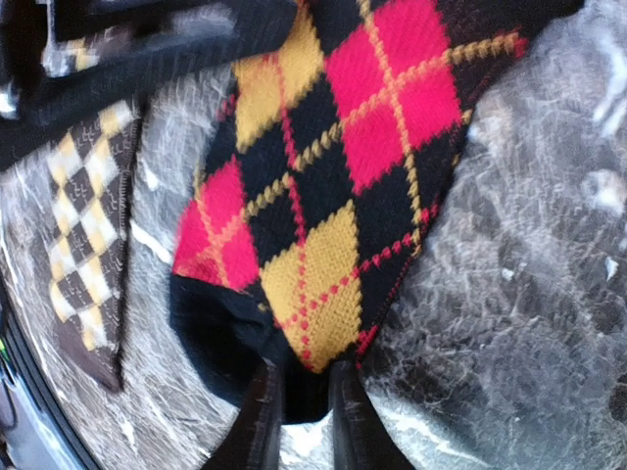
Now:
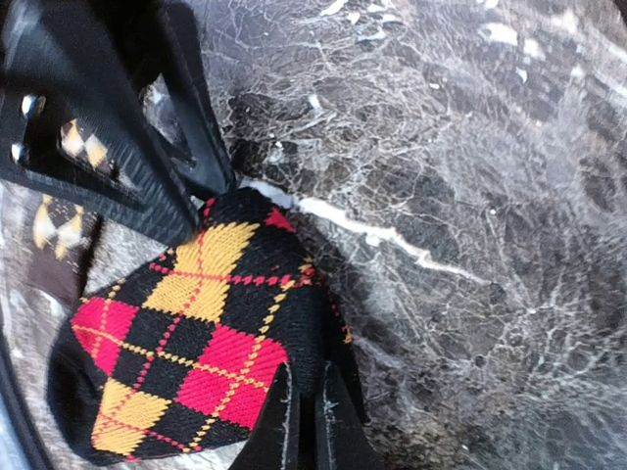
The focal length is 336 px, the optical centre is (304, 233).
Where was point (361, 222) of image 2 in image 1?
[394, 410]
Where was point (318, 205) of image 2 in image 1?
hidden
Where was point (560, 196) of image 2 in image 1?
[584, 409]
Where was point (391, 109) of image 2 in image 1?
[449, 298]
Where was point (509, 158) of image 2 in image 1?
[555, 372]
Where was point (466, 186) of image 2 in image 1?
[502, 396]
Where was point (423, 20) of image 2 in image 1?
[517, 146]
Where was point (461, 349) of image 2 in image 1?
out of view
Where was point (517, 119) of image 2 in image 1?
[581, 330]
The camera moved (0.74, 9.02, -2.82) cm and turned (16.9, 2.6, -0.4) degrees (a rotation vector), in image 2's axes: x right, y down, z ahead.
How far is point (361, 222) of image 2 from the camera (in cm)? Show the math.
In image 1: (394, 410)
Lens distortion: too large to triangulate
Depth ~ 10.8 cm
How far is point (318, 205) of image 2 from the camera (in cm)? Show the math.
In image 1: hidden, so can't triangulate
Depth ~ 11.4 cm
